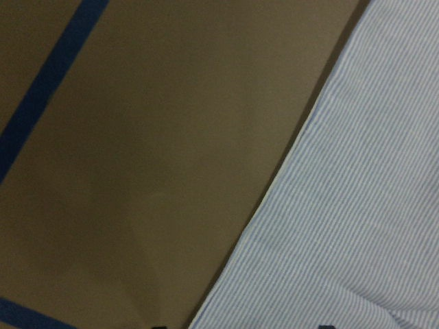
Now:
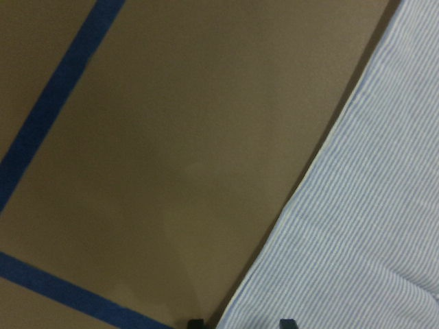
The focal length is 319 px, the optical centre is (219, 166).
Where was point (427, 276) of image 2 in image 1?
[383, 294]
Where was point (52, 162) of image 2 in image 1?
[17, 196]
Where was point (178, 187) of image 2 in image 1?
[140, 216]
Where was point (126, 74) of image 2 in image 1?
[88, 111]
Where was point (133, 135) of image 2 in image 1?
[95, 168]
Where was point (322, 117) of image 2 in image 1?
[277, 146]
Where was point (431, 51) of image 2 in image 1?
[381, 82]
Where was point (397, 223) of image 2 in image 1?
[352, 244]
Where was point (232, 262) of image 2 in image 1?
[193, 285]
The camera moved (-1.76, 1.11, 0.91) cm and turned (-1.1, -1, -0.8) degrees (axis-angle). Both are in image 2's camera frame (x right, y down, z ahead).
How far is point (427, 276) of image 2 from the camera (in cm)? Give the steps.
Match in image 1: (383, 294)
Lens distortion: small
Corrected for the turn = (383, 294) rotated by (1.1, 1, 0.8) degrees = (387, 290)
Shift in x = 387 - 427 = -40 px
Pixels from centre = 387 - 219 = 168 px
Depth = (focal length * move right - pixels from centre * move ahead) / shift = (319 * (-1.76) - 168 * 0.91) / (-40) = (-561.44 - 152.88) / (-40) = -714.32 / (-40) = 17.9 cm
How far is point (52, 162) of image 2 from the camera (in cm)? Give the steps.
Match in image 1: (17, 196)
Lens distortion: small
Corrected for the turn = (17, 196) rotated by (1.1, 1, 0.8) degrees = (25, 187)
Shift in x = 25 - 52 = -27 px
Pixels from centre = 25 - 219 = -194 px
Depth = (focal length * move right - pixels from centre * move ahead) / shift = (319 * (-1.76) - (-194) * 0.91) / (-27) = (-561.44 - (-176.54)) / (-27) = -384.9 / (-27) = 14.3 cm
